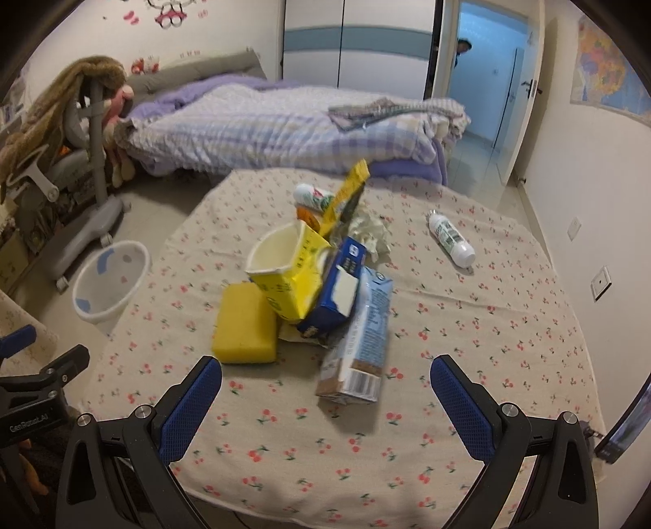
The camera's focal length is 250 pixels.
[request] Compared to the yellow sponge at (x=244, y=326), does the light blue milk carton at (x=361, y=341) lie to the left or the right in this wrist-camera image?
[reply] Right.
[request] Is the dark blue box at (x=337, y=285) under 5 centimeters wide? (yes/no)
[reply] Yes.
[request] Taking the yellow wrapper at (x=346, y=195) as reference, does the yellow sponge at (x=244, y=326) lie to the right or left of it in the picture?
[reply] Left.
